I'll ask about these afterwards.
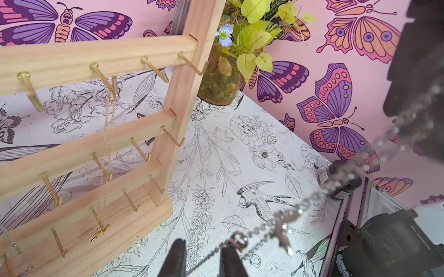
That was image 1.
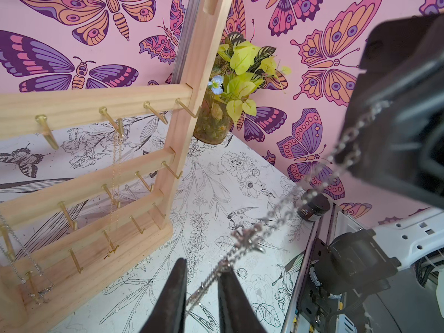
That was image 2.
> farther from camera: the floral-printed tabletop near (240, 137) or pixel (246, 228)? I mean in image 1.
The floral-printed tabletop near (240, 137)
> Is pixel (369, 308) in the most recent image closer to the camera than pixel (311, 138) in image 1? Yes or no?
Yes
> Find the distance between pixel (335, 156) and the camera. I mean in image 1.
~26.6 in
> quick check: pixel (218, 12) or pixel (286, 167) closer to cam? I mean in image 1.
Pixel (218, 12)
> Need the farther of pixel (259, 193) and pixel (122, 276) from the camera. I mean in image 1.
Pixel (259, 193)
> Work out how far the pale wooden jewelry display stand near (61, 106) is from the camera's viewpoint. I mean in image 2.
~4.7 in
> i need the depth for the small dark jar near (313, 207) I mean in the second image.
~20.9 in
